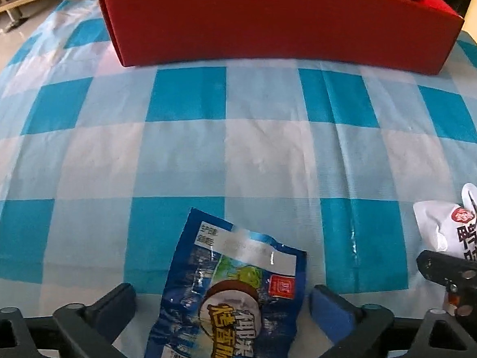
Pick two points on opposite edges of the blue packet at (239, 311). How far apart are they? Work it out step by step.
Physical span: about 6.4 cm
Edges: (164, 288), (296, 329)
Apparent span = sqrt((296 - 164)^2 + (329 - 288)^2) = 138 px
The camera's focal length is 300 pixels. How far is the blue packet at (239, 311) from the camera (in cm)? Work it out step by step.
Depth = focal length * physical span / apparent span = 300 * 6.4 / 138 = 13.9 cm
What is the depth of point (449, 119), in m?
0.19
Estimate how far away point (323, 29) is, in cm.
18.5
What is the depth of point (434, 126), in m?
0.19
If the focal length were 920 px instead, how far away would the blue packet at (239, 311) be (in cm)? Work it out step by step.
Depth = focal length * physical span / apparent span = 920 * 6.4 / 138 = 42.7 cm
